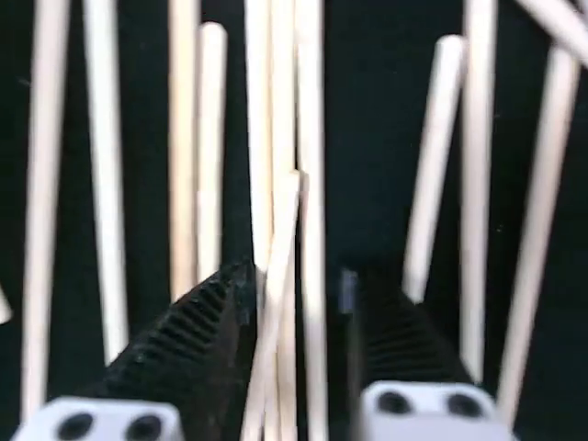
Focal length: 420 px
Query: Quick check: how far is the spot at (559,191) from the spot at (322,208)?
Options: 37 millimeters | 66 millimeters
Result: 66 millimeters
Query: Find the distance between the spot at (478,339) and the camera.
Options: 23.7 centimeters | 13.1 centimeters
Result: 13.1 centimeters
